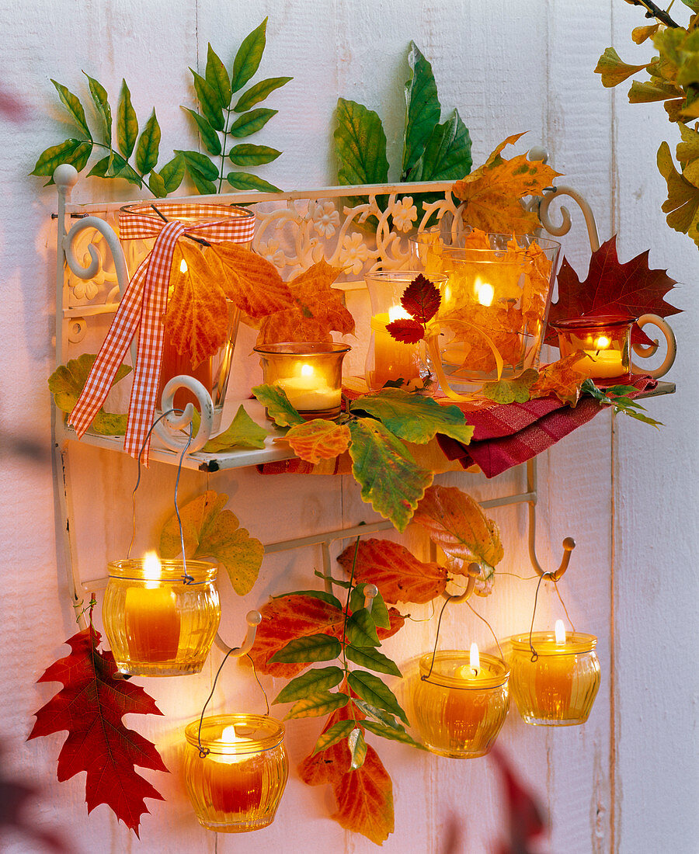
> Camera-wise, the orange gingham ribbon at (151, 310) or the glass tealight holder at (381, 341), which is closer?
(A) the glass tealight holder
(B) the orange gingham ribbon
B
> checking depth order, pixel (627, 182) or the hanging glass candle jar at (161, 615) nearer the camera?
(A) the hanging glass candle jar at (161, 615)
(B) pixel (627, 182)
A
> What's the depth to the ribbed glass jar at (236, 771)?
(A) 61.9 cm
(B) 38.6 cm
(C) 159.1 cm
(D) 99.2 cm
D
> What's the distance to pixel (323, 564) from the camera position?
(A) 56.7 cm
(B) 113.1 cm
B
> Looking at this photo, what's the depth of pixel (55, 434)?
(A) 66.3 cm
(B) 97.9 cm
B
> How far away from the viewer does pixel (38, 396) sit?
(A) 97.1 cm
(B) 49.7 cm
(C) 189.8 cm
A
